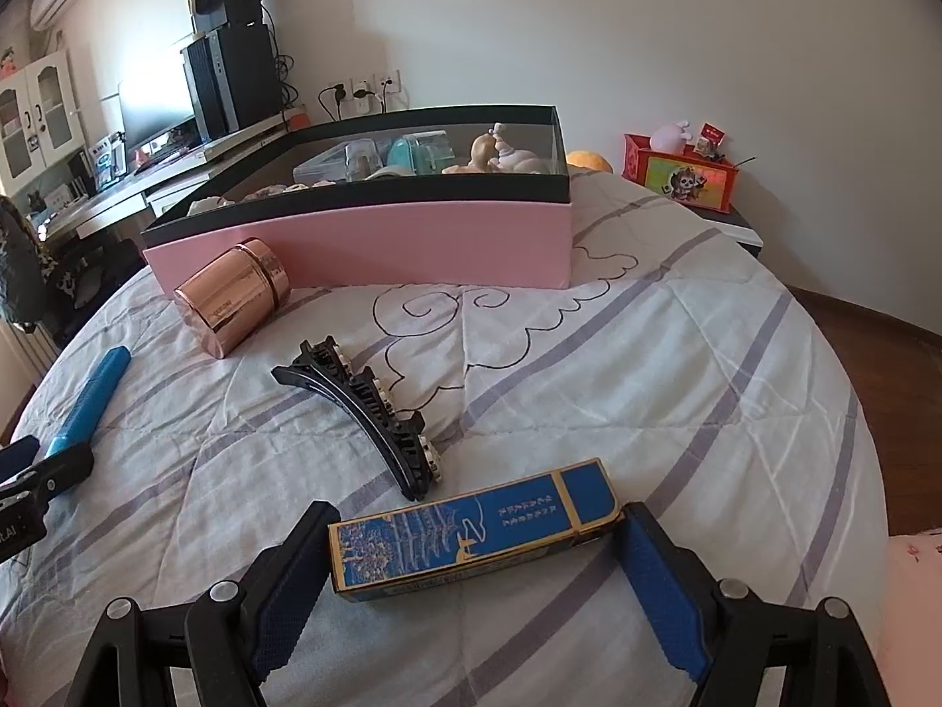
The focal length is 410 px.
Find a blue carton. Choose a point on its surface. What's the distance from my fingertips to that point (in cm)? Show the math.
Where the fingertips would meet: at (478, 513), depth ≈ 12.9 cm
Blue carton: at (421, 546), depth ≈ 9.5 cm
Forward = object depth − fingertip depth = 9.5 − 12.9 = -3.4 cm
Right of the fingertips ≈ -1.4 cm
Down from the fingertips ≈ -0.1 cm
Total distance = √(forward² + right² + down²) = √((-3.4)² + (-1.4)² + (-0.1)²) = 3.7 cm
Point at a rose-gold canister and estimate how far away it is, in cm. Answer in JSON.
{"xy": [241, 286], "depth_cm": 17.3}
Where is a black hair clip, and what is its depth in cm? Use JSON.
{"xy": [318, 369], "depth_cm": 15.5}
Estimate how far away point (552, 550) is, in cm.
10.4
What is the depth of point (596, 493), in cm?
10.4
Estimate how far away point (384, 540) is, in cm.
9.6
